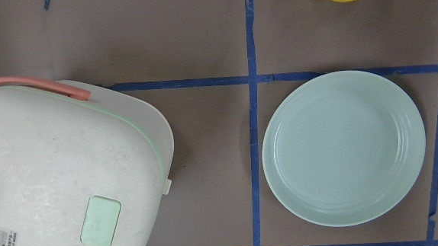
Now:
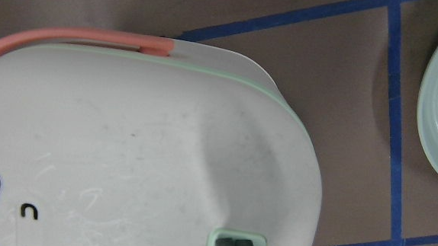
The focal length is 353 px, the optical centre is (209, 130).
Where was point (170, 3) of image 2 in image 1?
[108, 64]
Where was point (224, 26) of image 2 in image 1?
[143, 83]
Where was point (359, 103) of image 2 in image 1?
[231, 145]
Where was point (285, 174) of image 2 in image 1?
[133, 168]
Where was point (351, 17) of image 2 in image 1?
[226, 88]
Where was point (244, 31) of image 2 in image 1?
[156, 88]
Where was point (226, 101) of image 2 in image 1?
[105, 127]
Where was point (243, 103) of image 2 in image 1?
[114, 129]
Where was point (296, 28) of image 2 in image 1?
[190, 90]
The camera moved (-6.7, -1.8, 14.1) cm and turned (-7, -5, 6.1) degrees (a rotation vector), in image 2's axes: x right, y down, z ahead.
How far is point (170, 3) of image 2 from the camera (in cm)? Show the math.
Match in image 1: (108, 64)
Lens distortion: small
Corrected for the turn = (108, 64) rotated by (7, 5, -6.1) degrees = (129, 30)
Shift in x = 129 - 170 = -41 px
Pixels from centre = 129 - 209 = -80 px
Depth = (focal length · move right - pixels from centre · move ahead) / shift = (353 · (-6.7) - (-80) · 14.1) / (-41) = (-2365.1 - (-1128)) / (-41) = -1237.1 / (-41) = 30.2 cm
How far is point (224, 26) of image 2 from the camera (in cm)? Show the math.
Match in image 1: (143, 83)
Lens distortion: small
Corrected for the turn = (143, 83) rotated by (7, 5, -6.1) degrees = (166, 45)
Shift in x = 166 - 224 = -58 px
Pixels from centre = 166 - 209 = -43 px
Depth = (focal length · move right - pixels from centre · move ahead) / shift = (353 · (-6.7) - (-43) · 14.1) / (-58) = (-2365.1 - (-606.3)) / (-58) = -1758.8 / (-58) = 30.3 cm
